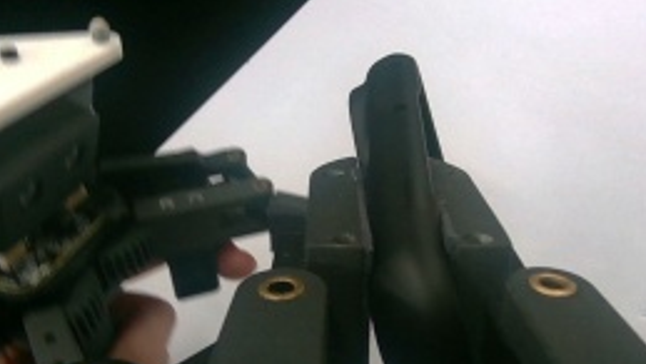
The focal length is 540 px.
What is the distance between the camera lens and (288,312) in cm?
6.9

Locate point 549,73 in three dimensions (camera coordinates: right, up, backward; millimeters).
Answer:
(139, 66, -331)

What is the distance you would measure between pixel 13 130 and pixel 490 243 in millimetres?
132

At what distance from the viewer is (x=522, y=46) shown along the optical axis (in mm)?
356

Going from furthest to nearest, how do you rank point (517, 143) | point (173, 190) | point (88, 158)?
1. point (517, 143)
2. point (173, 190)
3. point (88, 158)

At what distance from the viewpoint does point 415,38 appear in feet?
1.376

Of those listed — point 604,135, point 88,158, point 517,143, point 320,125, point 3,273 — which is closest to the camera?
point 3,273

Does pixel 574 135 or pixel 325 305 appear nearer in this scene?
pixel 325 305

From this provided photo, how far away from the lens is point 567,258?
25.8 cm

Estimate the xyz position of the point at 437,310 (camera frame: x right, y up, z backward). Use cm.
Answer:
(1.7, -1.9, -7.9)

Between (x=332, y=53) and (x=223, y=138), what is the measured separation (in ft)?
0.390

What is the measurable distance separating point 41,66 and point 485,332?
0.138 meters

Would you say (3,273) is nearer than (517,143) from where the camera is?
Yes

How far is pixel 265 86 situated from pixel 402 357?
0.430 metres

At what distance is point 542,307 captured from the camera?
0.217ft

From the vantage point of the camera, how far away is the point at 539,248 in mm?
268

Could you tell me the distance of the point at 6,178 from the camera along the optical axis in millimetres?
143

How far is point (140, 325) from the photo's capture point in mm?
187

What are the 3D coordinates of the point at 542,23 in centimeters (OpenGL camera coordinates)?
(14.5, 10.4, -35.8)

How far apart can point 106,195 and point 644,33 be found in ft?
0.994

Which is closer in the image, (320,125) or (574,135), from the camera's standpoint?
(574,135)

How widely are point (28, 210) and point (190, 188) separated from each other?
0.194ft

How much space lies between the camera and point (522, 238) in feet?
0.906
